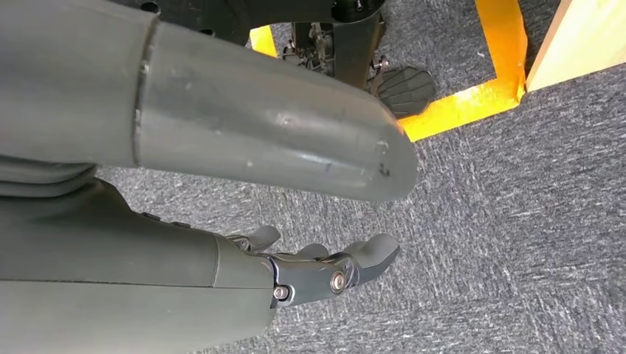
Figure out whether the spot at pixel (369, 299) or the spot at pixel (275, 205) is nearer the camera. Answer in a sentence.
Answer:
Between the spot at pixel (275, 205) and the spot at pixel (369, 299), the lens is nearest to the spot at pixel (369, 299).
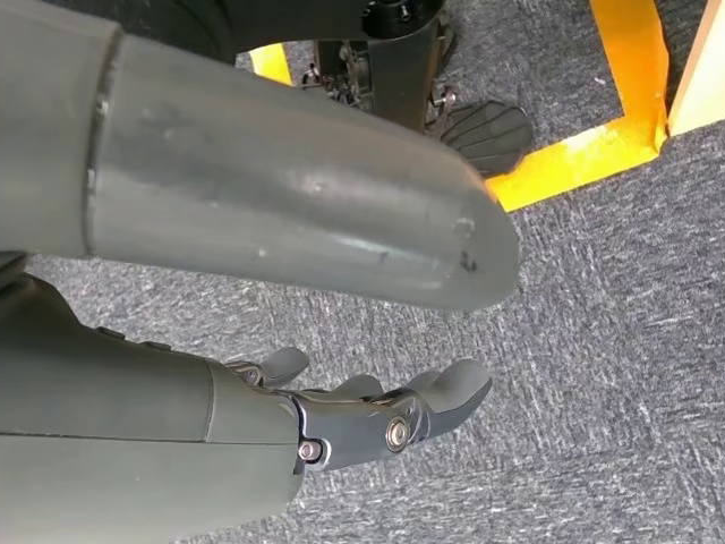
Figure out whether the spot at pixel (323, 303) or the spot at pixel (534, 244) is nearer the camera. Answer in a sentence.
Answer:
Between the spot at pixel (534, 244) and the spot at pixel (323, 303), the lens is nearest to the spot at pixel (534, 244).
